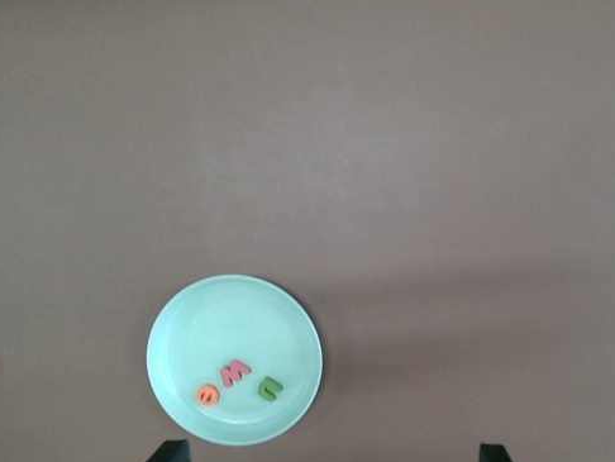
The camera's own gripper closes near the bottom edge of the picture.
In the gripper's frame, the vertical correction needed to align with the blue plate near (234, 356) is 8.2 cm down.
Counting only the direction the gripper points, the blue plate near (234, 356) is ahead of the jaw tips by 40.5 cm.
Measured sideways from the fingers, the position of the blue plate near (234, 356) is 14.6 cm left.
